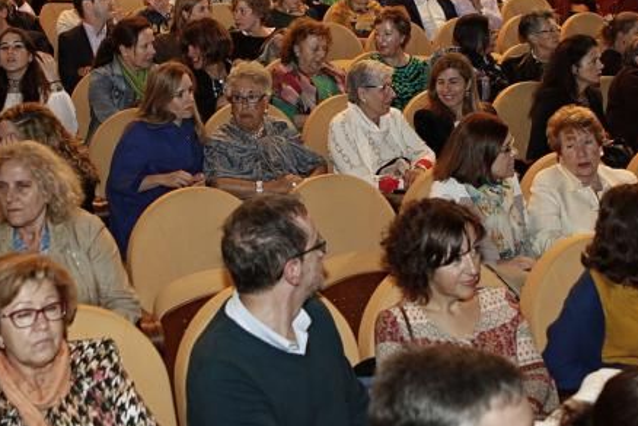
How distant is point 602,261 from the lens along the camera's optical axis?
2.91 m

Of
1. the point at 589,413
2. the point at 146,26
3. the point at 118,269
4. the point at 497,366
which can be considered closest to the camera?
the point at 497,366

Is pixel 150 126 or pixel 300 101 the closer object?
pixel 150 126

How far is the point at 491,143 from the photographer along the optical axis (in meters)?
3.64

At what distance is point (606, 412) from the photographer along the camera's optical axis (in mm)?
1987

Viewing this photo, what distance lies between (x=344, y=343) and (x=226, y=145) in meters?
1.86

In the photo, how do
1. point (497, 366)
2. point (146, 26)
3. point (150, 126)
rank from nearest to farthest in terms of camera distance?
point (497, 366), point (150, 126), point (146, 26)

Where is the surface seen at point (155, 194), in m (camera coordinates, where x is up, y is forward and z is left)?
(0.08, 4.35, 0.68)

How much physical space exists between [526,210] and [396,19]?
6.48 feet

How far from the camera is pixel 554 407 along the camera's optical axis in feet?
9.23

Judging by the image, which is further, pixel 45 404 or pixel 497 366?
pixel 45 404

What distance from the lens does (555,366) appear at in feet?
9.59

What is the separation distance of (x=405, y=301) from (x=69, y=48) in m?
4.03

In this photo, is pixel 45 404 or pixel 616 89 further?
pixel 616 89

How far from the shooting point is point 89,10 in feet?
20.3

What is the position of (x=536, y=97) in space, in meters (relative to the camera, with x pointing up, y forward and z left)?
(0.58, 5.20, -1.08)

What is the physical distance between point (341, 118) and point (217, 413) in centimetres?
249

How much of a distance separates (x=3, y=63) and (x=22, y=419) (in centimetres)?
298

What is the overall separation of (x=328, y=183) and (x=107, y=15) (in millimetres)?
2904

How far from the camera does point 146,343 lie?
8.80ft

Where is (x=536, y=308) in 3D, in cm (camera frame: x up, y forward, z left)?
(-29, 319, -66)

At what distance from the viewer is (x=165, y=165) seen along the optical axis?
14.2 ft

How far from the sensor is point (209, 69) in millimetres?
5464
